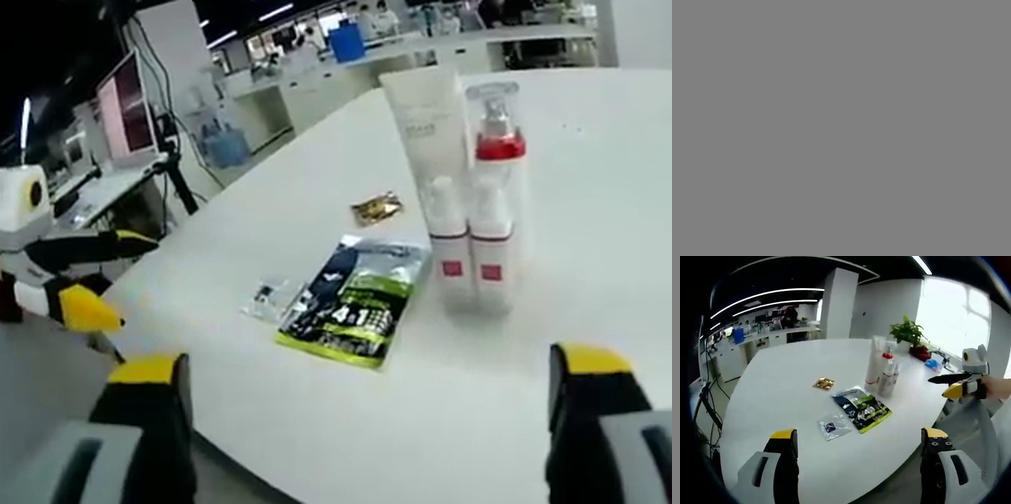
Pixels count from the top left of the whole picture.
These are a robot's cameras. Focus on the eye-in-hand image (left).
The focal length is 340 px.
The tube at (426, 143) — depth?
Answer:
23.4 cm
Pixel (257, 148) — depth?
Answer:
377.2 cm
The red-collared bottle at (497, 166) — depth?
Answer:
20.3 cm
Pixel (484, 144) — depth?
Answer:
20.8 cm
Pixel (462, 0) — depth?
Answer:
352.0 cm
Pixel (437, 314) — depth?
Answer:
27.2 cm
